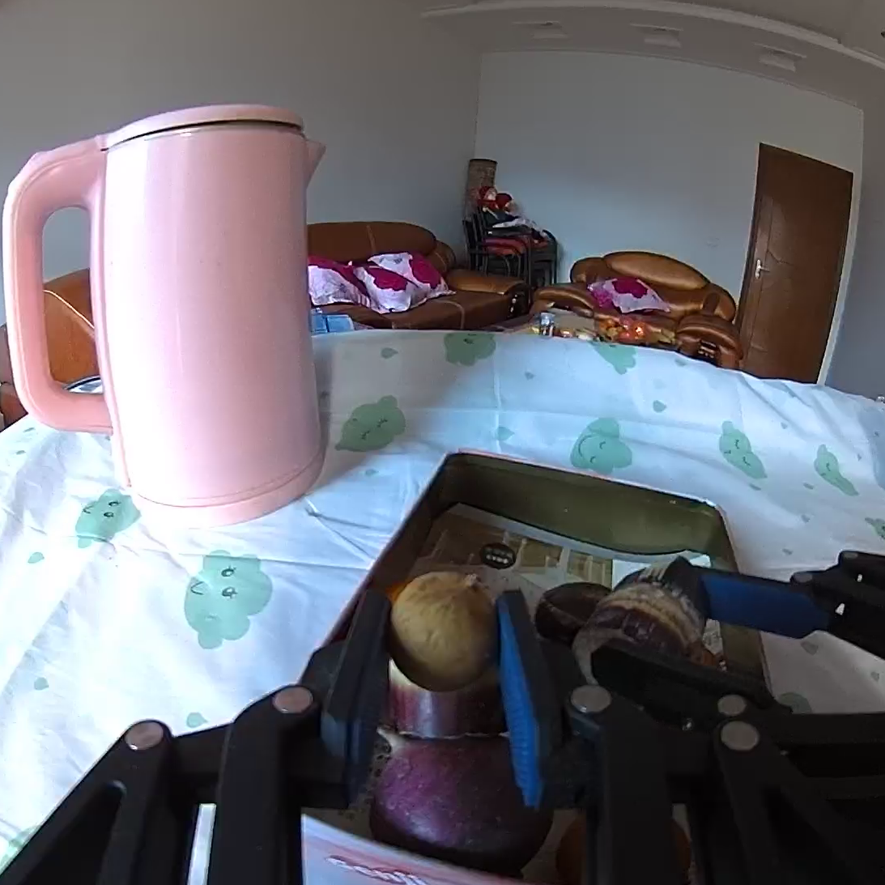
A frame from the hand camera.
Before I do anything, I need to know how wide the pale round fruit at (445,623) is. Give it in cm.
2.3cm
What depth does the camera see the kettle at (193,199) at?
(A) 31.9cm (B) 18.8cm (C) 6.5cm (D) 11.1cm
(B) 18.8cm
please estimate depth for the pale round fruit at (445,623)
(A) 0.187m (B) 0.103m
(B) 0.103m
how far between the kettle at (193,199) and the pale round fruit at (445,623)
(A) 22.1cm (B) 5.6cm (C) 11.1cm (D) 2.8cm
(A) 22.1cm
